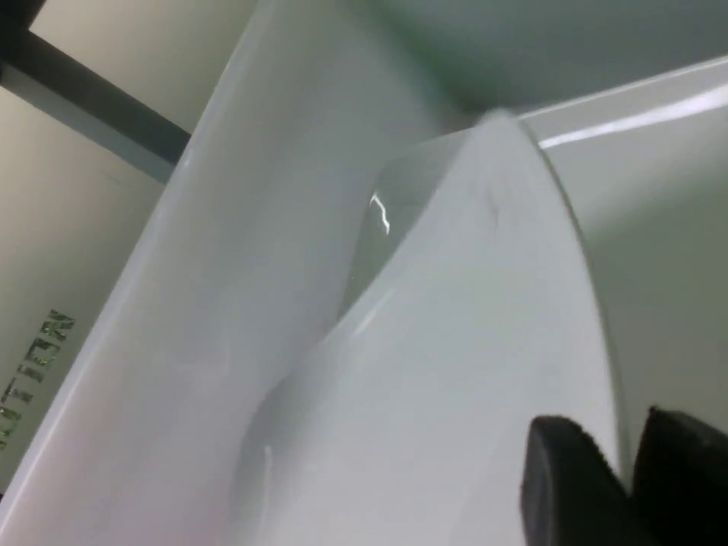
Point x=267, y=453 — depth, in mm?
Estimated at 366 millimeters.

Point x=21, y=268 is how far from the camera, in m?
Point x=21, y=268 sits about 0.721 meters away.

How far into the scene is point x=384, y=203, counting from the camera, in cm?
It's roughly 41.4 centimeters from the lens.

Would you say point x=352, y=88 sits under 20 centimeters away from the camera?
No

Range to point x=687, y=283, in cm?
Approximately 25.9 centimeters.

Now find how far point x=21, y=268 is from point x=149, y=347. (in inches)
About 18.0 inches, straight-line.

